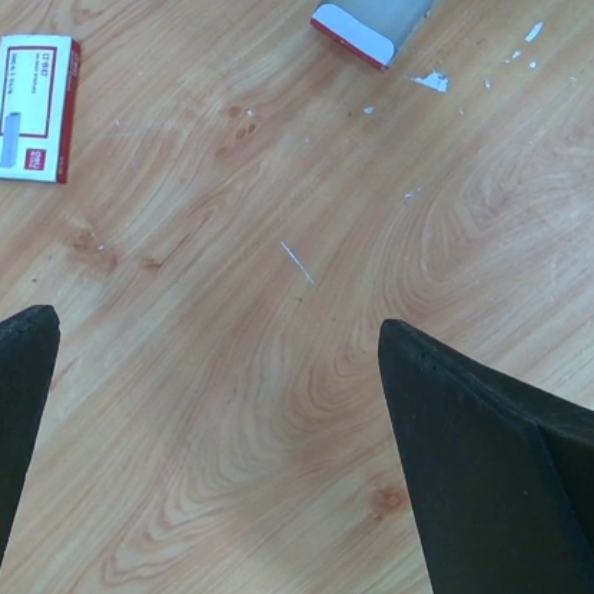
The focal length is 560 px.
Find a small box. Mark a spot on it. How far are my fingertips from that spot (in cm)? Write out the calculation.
Where the fingertips would meet: pixel (214, 325), depth: about 14.9 cm
Small box: pixel (29, 142), depth: about 26.1 cm
Forward = object depth - fingertip depth = 26.1 - 14.9 = 11.2 cm
Right of the fingertips: about -8.7 cm
Down from the fingertips: about -7.1 cm
Straight-line distance = sqrt(forward^2 + right^2 + down^2) = sqrt(11.2^2 + (-8.7)^2 + (-7.1)^2) = 15.9 cm
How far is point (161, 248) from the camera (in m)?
0.257
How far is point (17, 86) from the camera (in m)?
0.263
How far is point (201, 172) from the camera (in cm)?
25.4
